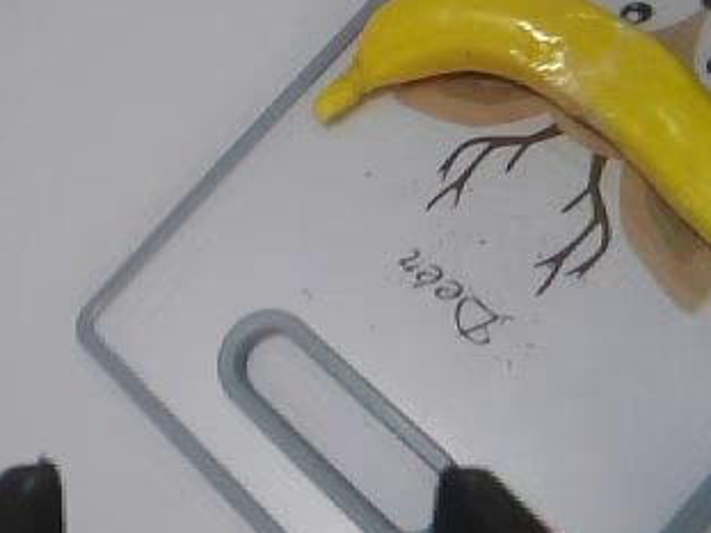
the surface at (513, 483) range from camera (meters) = 0.404
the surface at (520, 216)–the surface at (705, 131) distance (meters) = 0.072
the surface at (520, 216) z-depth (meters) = 0.434
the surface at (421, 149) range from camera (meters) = 0.451
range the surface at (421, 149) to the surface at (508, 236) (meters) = 0.051
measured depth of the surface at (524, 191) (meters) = 0.436
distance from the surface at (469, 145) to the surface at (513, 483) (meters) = 0.131
